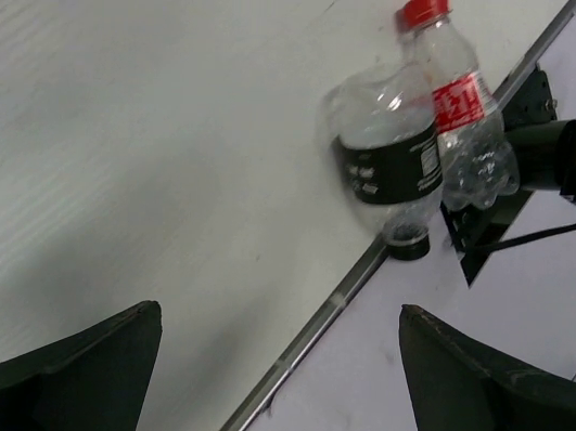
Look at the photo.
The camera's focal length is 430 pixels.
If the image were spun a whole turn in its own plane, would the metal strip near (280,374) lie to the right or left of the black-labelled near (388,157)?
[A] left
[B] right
A

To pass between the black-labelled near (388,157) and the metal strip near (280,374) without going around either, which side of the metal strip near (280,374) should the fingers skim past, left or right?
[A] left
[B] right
B

